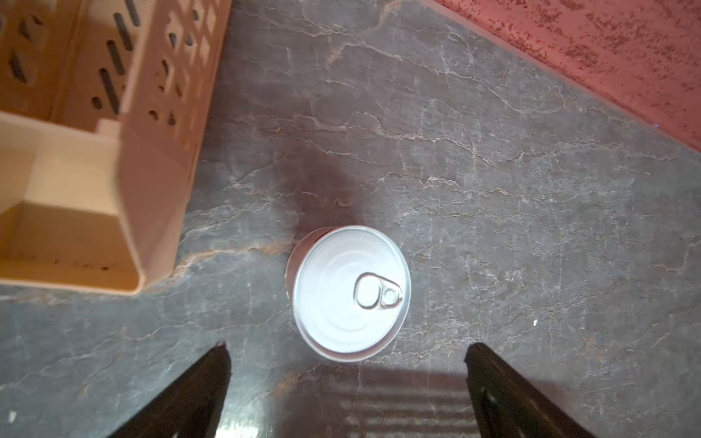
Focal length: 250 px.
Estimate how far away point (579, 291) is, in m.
0.300
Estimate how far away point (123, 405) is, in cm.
16.0
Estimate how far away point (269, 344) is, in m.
0.189
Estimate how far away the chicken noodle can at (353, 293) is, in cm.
15.9
